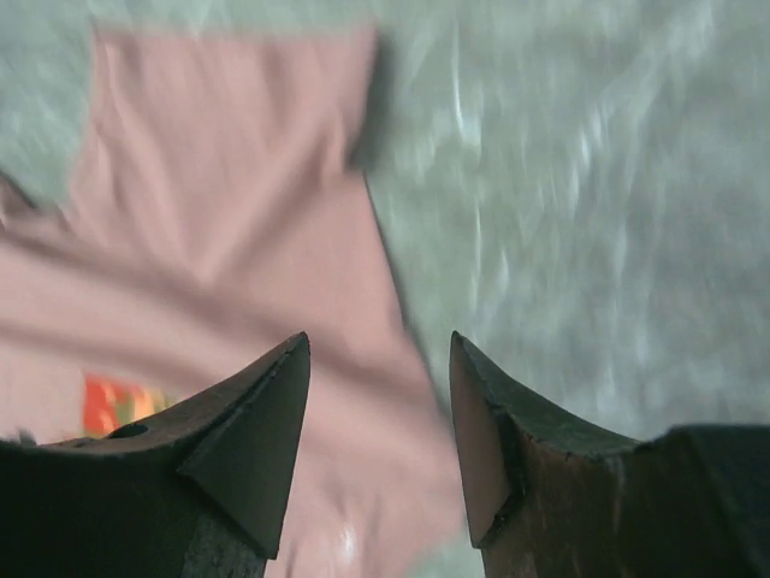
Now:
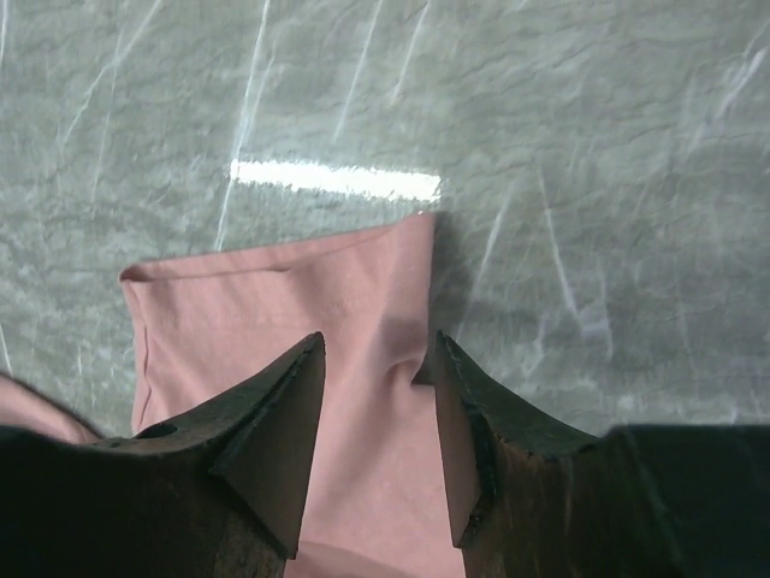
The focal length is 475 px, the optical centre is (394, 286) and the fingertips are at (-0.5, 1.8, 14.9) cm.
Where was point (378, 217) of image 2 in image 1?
[334, 13]
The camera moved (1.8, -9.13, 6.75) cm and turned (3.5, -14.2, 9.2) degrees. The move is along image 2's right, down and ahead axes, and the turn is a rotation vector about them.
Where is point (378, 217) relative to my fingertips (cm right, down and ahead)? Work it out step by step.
Same point in image 1: (334, 13)
Lens distortion: small
Without the rotation = (334, 13) rotated by (-3.5, 14.2, -9.2) degrees = (413, 56)
Disparity in y = 56 - 217 = -161 px
Pixels from centre = 56 - 286 = -230 px
Depth = (focal length * move down - pixels from centre * move ahead) / disparity = (475 * (-9.13) - (-230) * 6.75) / (-161) = (-4336.75 - (-1552.5)) / (-161) = -2784.25 / (-161) = 17.3 cm
Right of the camera = (x - centre x) * depth / focal length = (378 - 394) * 17.3 / 475 = -0.6 cm
Down from the camera = (y - centre y) * depth / focal length = (217 - 286) * 17.3 / 475 = -2.5 cm
From the fingertips = (right, down, depth) - fingertips = (-0.6, -2.5, 17.3) - (-0.5, 1.8, 14.9) = (-0.1, -4.3, 2.4) cm
Between the fingers? no
